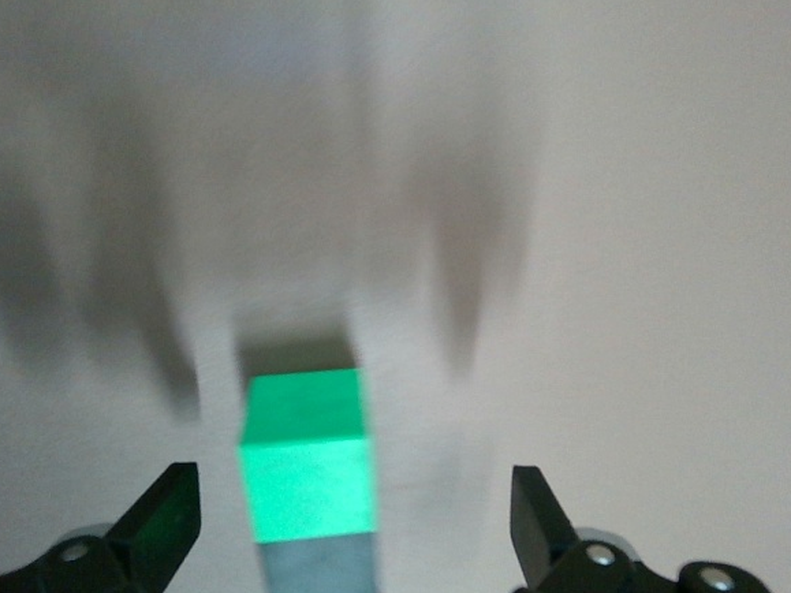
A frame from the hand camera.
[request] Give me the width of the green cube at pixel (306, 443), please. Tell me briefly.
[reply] roughly 33 millimetres
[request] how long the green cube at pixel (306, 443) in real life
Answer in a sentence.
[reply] I'd guess 47 millimetres.
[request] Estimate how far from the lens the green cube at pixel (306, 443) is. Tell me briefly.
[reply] 134 millimetres.
